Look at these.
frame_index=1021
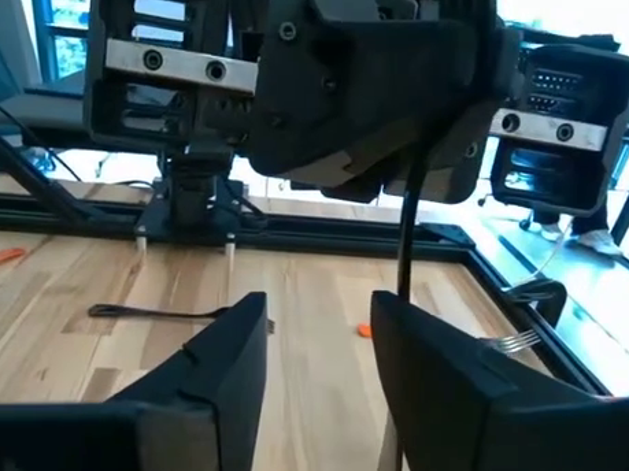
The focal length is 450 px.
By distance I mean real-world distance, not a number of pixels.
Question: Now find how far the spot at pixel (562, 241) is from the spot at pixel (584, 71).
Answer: approx. 119.1 inches

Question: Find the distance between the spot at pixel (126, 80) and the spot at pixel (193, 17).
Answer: approx. 1.2 inches

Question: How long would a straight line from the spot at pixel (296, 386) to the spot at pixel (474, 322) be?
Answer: approx. 8.9 inches

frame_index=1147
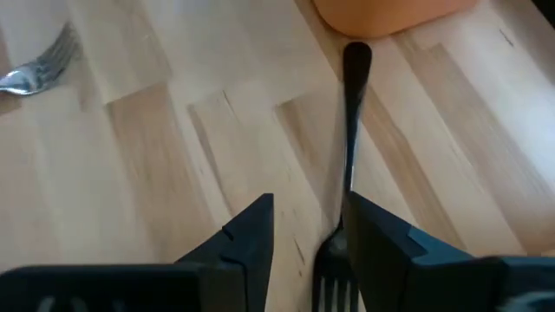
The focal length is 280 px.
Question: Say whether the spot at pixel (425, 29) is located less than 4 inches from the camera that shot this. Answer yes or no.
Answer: no

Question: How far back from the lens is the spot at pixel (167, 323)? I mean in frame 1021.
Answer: approx. 16.3 inches

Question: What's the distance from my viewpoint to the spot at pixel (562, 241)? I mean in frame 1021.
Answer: approx. 111.4 inches

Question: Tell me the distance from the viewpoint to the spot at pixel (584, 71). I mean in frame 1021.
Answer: approx. 6.4 inches

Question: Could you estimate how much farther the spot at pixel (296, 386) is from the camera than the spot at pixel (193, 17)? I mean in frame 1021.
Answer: approx. 8.8 inches

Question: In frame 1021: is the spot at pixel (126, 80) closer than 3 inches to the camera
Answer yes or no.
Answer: no

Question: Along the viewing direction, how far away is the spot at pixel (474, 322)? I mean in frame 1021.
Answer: approx. 19.3 inches

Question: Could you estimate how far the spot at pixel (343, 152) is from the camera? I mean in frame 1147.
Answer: approx. 6.4 inches

